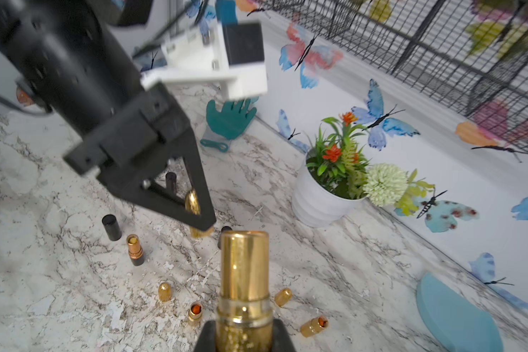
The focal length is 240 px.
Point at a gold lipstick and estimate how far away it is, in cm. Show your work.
Position in the image: (243, 311)
Endpoints: (216, 322), (272, 323)
Span in pixels = √((272 - 216)² + (323 - 322)²) = 56 px
Real span ≈ 1.8 cm
Distance from the camera = focal length × real span / span in pixels = 240 × 1.8 / 56 = 7.7 cm
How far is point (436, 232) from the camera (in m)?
0.55
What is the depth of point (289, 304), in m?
0.39
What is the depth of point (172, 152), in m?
0.15
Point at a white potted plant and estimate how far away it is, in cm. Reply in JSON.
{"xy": [331, 200], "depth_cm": 39.9}
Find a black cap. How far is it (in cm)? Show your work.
Position in the image: (111, 224)
Endpoints: (106, 214), (117, 239)
Span in pixels = √((117 - 106)² + (239 - 214)²) = 27 px
Real span ≈ 4.4 cm
Distance from the camera = focal length × real span / span in pixels = 240 × 4.4 / 27 = 39.1 cm
